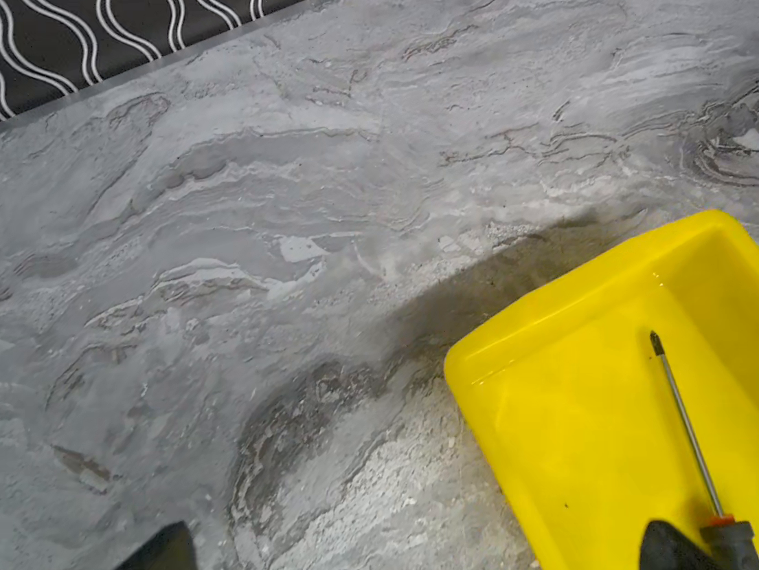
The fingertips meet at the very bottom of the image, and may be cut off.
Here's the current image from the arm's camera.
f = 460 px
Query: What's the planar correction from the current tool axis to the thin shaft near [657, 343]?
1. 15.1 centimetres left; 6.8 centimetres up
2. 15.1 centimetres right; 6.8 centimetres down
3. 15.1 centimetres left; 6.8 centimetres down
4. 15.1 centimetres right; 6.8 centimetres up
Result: 2.
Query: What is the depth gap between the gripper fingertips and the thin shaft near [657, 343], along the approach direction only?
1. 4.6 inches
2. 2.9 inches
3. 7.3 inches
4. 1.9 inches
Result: 3.
